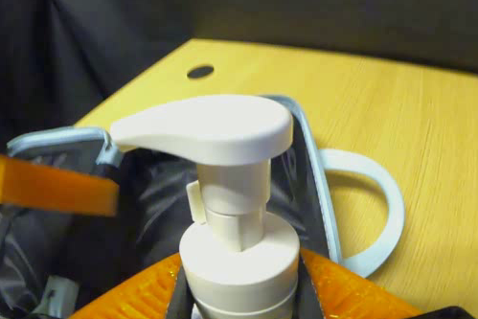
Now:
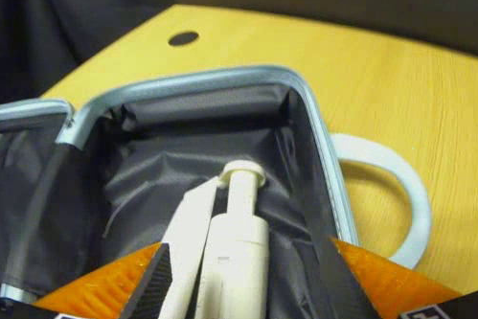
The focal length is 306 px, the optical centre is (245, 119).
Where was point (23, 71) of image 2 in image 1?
[52, 102]
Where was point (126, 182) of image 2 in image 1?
[157, 195]
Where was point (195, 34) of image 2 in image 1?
[211, 68]
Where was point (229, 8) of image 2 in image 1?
[239, 41]
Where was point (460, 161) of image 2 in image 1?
[445, 169]
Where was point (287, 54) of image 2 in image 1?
[292, 82]
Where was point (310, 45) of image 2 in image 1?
[312, 73]
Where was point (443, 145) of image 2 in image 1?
[429, 156]
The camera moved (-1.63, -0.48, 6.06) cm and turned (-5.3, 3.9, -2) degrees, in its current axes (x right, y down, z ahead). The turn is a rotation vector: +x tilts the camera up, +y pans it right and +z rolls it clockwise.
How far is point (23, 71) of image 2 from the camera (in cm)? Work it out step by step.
Match in image 1: (52, 102)
Lens distortion: too large to triangulate
Depth by eye ~ 69.2 cm
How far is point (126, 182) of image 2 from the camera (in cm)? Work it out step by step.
Match in image 1: (157, 195)
Lens distortion: too large to triangulate
Depth by eye ~ 26.2 cm
